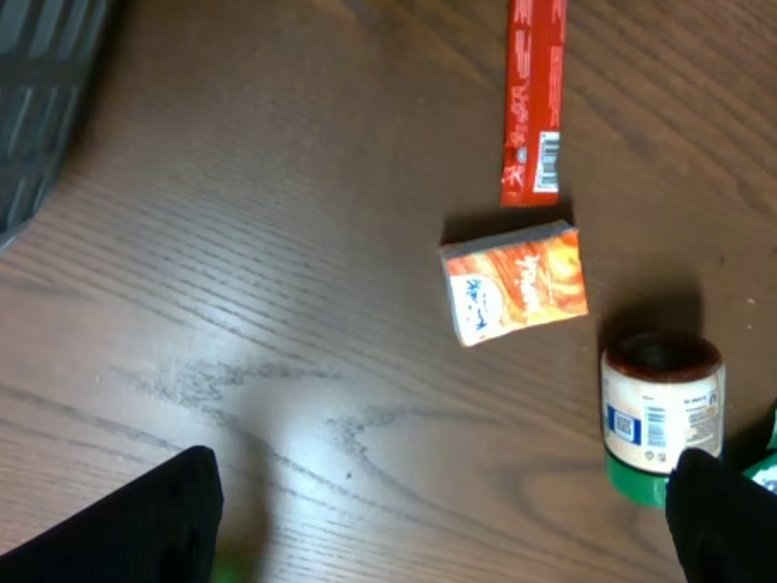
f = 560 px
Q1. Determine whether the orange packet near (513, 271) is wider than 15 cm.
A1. No

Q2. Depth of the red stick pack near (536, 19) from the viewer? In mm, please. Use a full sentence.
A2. The red stick pack near (536, 19) has a depth from the camera of 281 mm.

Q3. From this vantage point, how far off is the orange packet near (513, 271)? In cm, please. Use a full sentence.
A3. Along the camera's viewing axis, the orange packet near (513, 271) is 29.3 cm out.

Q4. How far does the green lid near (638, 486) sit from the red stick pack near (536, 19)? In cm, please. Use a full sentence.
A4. Measured in 3D, the distance from the red stick pack near (536, 19) to the green lid near (638, 486) is 26.3 cm.

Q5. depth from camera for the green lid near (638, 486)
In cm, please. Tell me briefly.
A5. The depth of the green lid near (638, 486) is 32.1 cm.

